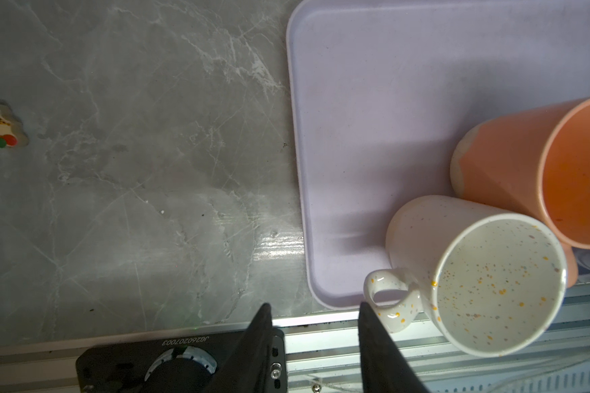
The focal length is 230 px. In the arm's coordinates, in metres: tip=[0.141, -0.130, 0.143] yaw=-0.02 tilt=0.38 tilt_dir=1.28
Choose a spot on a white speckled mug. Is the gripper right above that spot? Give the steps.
White speckled mug: at (477, 259)
Going straight down, the gripper lands at: (303, 231)
Gap right in the image ≈ 0.157 m
Gap up in the image ≈ -0.022 m
Image right, in the arm's axes = (cos(yaw), sin(yaw)) = (cos(-0.02), sin(-0.02)) = (1.000, -0.020)
Image up, in the arm's axes = (-sin(yaw), cos(yaw)) = (0.020, 1.000)
Move = gap right * image right + gap up * image up = 0.157 * (1.000, -0.020) + (-0.022) * (0.020, 1.000) = (0.157, -0.025) m
Goal = tip + move = (0.141, -0.130) + (0.157, -0.025) = (0.298, -0.155) m
Distance to move = sqrt(0.157^2 + (-0.025)^2) = 0.159 m
Lined up (within 0.02 m)? 0.159 >= 0.02, so no
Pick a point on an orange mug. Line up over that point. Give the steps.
Orange mug: at (583, 180)
Going straight down, the gripper lands at: (303, 231)
Gap right in the image ≈ 0.217 m
Gap up in the image ≈ 0.047 m
Image right, in the arm's axes = (cos(yaw), sin(yaw)) = (cos(-0.02), sin(-0.02)) = (1.000, -0.020)
Image up, in the arm's axes = (-sin(yaw), cos(yaw)) = (0.020, 1.000)
Move = gap right * image right + gap up * image up = 0.217 * (1.000, -0.020) + 0.047 * (0.020, 1.000) = (0.218, 0.043) m
Goal = tip + move = (0.141, -0.130) + (0.218, 0.043) = (0.359, -0.087) m
Distance to move = sqrt(0.218^2 + 0.043^2) = 0.222 m
Lined up already (within 0.02 m)? 0.222 >= 0.02, so no
